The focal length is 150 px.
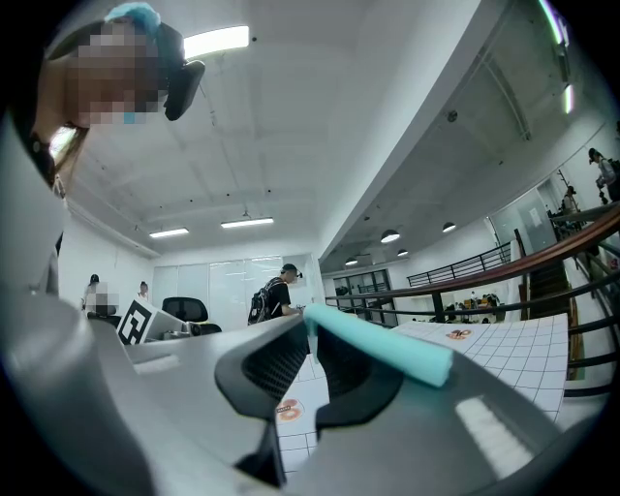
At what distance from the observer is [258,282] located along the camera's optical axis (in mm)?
3782

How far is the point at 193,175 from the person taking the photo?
2.469 m

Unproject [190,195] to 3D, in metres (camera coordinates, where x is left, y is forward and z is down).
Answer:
(3.050, 2.911, -1.245)

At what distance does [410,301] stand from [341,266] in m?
4.201

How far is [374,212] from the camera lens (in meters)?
4.279

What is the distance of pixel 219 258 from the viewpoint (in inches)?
148.98

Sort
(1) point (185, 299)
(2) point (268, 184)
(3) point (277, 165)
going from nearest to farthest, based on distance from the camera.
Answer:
(1) point (185, 299), (3) point (277, 165), (2) point (268, 184)

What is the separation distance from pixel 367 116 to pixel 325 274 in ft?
18.123

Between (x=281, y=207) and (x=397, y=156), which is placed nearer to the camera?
(x=397, y=156)

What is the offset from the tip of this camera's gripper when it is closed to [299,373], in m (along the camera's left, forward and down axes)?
(0.053, 0.449, 0.552)

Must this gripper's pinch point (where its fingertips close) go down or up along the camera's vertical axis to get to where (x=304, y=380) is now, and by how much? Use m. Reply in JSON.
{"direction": "down", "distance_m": 0.524}

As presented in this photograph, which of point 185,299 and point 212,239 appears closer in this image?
point 185,299

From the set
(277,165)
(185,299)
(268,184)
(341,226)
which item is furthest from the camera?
(268,184)

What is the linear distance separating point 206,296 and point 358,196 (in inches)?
171.67

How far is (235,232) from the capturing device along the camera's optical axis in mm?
4098

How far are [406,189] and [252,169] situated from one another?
384.9cm

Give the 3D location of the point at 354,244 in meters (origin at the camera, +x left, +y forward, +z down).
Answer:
(-1.790, 6.171, -0.020)

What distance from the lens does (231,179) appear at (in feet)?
9.437

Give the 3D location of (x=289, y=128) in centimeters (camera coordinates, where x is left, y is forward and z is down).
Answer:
(40.7, 211.8, -202.3)

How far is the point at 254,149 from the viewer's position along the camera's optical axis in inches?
93.13

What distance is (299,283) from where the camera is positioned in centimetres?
415.0

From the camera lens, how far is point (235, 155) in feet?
7.809

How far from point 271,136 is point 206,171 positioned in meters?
1.596

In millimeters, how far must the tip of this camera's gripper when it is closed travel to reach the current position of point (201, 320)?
1158

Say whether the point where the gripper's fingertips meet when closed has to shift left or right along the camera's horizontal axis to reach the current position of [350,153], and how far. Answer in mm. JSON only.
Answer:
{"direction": "right", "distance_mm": 543}

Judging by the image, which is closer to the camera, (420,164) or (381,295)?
(381,295)

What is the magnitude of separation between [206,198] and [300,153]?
2601 millimetres
